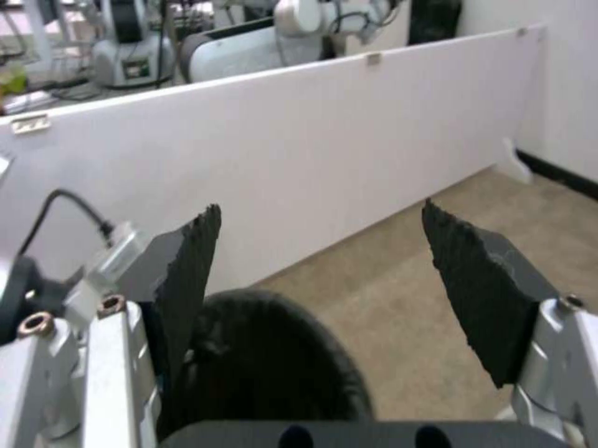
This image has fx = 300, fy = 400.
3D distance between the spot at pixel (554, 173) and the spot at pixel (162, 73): 229.6 cm.
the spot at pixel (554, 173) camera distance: 117.3 cm.
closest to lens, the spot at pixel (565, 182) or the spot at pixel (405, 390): The spot at pixel (405, 390).
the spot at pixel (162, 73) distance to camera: 213.2 cm.
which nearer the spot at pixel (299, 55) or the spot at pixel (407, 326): The spot at pixel (407, 326).
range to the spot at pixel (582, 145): 109.7 cm.
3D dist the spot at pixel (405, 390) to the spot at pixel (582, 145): 105.4 cm.
